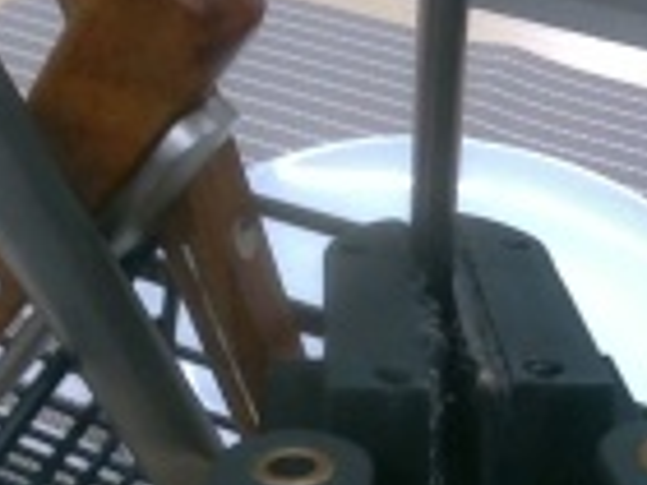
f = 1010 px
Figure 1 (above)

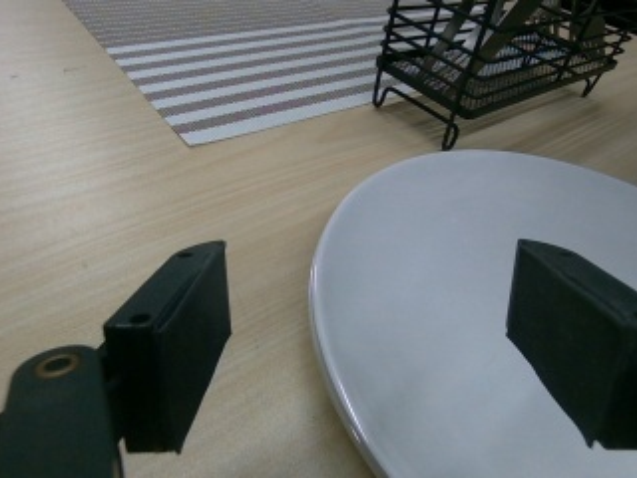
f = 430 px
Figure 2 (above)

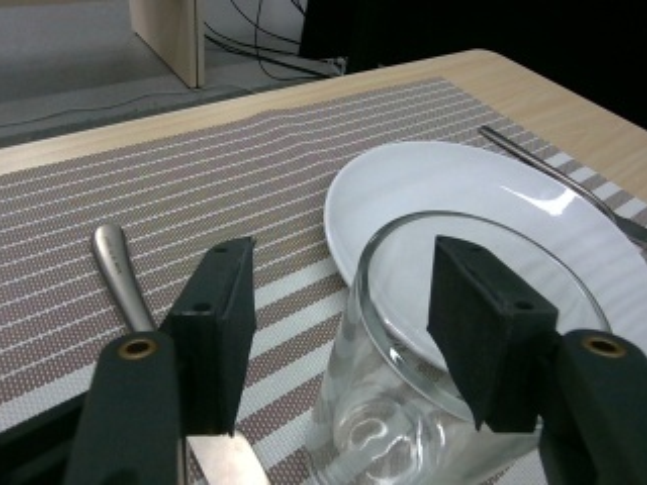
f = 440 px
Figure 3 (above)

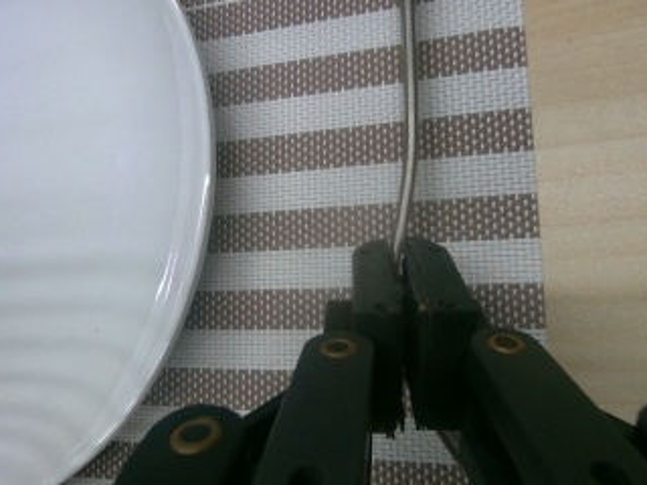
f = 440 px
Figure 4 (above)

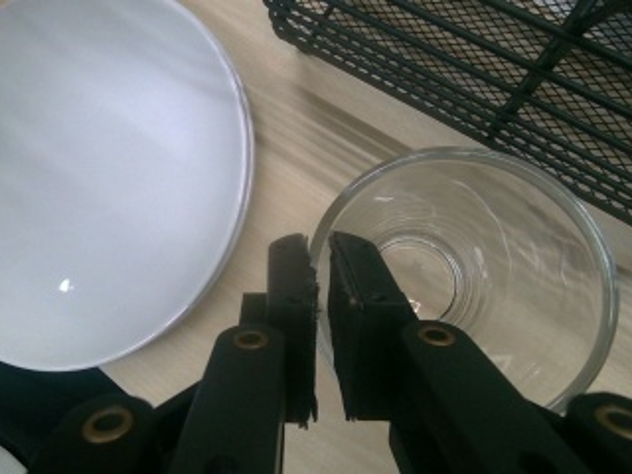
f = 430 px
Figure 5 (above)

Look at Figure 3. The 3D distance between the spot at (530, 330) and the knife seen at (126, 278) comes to 19.7 cm.
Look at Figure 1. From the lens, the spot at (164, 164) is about 10.9 cm away.
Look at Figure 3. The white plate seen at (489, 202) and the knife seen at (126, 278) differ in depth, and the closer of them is the knife.
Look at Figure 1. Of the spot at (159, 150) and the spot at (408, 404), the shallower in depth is the spot at (408, 404).
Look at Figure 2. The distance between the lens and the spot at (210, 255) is 8.8 cm.
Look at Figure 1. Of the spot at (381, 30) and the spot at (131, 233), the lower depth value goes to the spot at (131, 233).
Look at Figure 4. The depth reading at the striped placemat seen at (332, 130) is 12.7 cm.
